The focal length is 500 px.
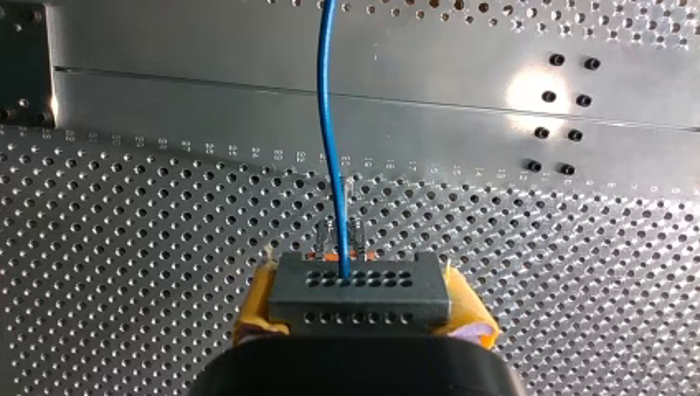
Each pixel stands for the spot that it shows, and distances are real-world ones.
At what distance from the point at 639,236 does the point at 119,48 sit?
48.9 cm

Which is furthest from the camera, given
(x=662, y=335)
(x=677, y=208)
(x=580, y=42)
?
(x=662, y=335)

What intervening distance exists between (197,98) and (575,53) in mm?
319

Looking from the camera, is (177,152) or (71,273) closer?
(177,152)

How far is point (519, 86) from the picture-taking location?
0.422 meters

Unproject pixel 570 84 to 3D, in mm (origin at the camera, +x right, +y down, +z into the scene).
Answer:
(185, -107, 423)

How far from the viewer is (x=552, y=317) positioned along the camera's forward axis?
19.30 inches

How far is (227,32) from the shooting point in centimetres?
40.6

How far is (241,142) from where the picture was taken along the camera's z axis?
43.4cm

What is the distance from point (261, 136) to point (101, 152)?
0.460 ft

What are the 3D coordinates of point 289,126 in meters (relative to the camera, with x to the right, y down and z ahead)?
(-0.054, -0.074, 0.430)

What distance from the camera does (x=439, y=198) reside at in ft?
1.483

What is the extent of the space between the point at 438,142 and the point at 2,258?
0.415 m

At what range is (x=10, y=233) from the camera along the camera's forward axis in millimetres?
456

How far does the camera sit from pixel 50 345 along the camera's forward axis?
49.3cm

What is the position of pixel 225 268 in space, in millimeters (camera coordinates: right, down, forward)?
(-120, 53, 470)

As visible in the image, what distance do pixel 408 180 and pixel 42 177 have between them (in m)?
0.325

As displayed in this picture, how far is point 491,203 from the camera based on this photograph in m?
0.454

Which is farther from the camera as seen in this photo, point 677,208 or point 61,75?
point 677,208

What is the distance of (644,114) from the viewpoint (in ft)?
1.413

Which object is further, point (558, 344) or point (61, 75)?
point (558, 344)

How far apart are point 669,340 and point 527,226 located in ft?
0.648

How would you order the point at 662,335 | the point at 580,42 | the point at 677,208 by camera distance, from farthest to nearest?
1. the point at 662,335
2. the point at 677,208
3. the point at 580,42
